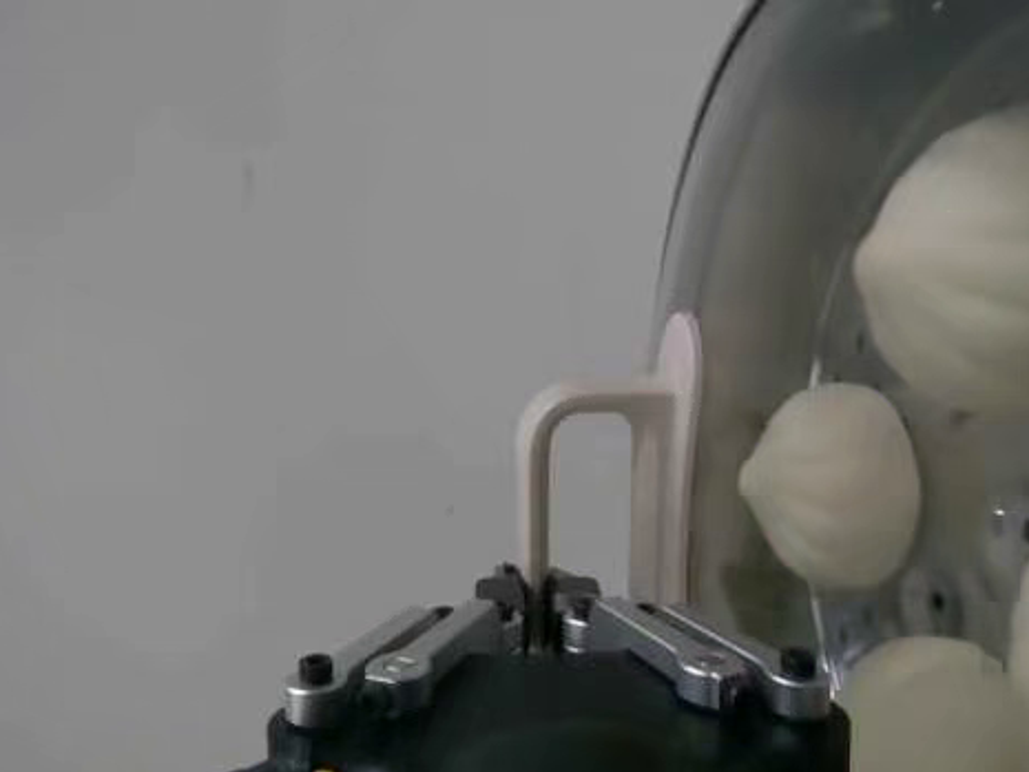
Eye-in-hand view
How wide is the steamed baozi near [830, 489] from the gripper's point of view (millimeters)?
61 millimeters
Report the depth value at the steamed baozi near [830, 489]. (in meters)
0.251 meters
